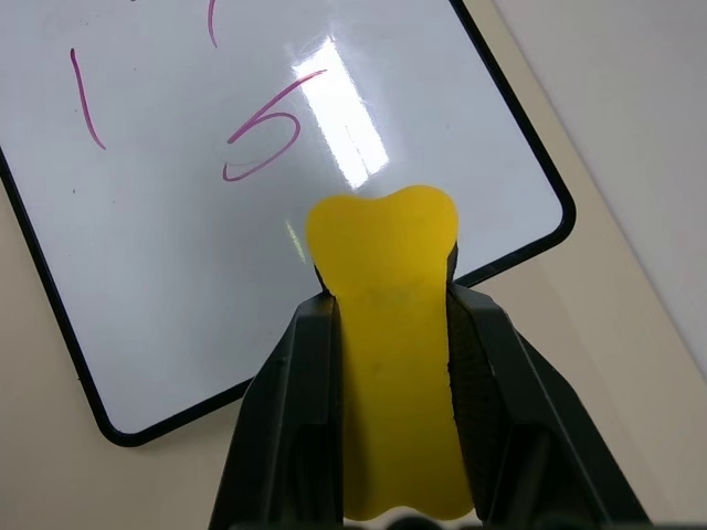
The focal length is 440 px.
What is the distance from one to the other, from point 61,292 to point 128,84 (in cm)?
8.9

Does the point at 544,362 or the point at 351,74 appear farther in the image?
the point at 351,74

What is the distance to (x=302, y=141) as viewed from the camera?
178 millimetres

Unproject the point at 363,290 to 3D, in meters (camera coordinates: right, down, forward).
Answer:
(0.003, 0.005, 0.090)

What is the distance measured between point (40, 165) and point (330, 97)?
12.1 cm

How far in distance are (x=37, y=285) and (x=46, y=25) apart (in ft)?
0.35

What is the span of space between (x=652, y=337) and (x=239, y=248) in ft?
0.65

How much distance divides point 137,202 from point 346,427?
0.14m

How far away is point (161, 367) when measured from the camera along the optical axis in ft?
0.58

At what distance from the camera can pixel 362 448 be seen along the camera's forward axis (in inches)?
3.28

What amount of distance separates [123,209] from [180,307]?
47 millimetres

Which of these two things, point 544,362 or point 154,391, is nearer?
point 544,362

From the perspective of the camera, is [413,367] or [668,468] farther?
[668,468]

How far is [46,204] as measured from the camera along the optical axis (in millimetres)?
174

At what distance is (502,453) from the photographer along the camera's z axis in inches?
2.50

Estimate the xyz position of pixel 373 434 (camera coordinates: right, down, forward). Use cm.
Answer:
(0.5, 3.3, 8.4)

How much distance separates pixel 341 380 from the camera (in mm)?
82

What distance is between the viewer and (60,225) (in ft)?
0.57

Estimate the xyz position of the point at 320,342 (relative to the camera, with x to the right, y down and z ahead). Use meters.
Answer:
(-0.004, 0.013, 0.073)

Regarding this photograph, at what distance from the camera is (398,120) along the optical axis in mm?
175

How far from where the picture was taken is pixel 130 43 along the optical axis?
0.18 metres
